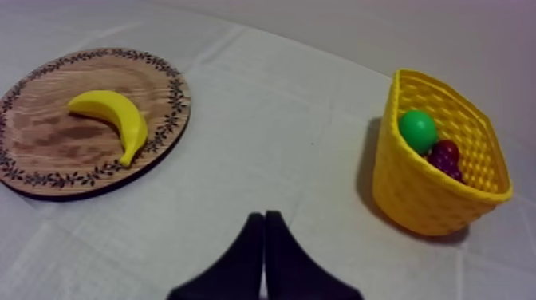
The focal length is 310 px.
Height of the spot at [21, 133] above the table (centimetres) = 0.0
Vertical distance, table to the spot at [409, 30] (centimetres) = 10.9
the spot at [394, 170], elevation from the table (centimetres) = 6.7
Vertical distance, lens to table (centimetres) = 26.3
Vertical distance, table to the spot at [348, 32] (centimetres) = 5.5
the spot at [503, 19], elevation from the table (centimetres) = 22.4
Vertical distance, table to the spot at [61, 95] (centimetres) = 0.0
